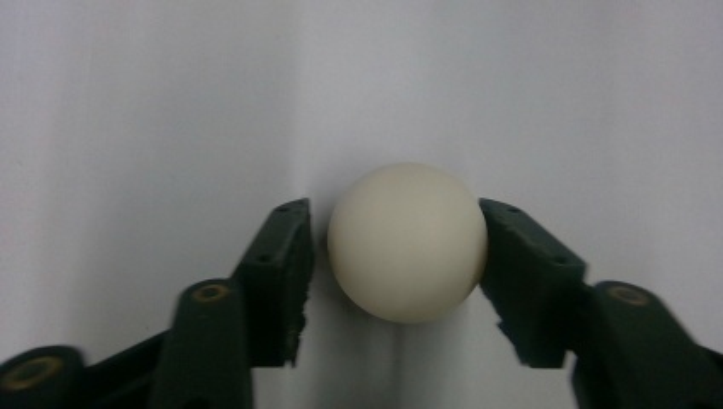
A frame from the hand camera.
the spot at pixel (x=517, y=307) observed depth: 7.6cm
distance from camera to the spot at pixel (x=512, y=55): 12.6cm
shallower of the spot at pixel (x=115, y=157) and the spot at pixel (x=406, y=282): the spot at pixel (x=406, y=282)
the spot at pixel (x=341, y=394) z distance from camera: 11.6cm
depth reading for the spot at pixel (x=237, y=328): 5.5cm
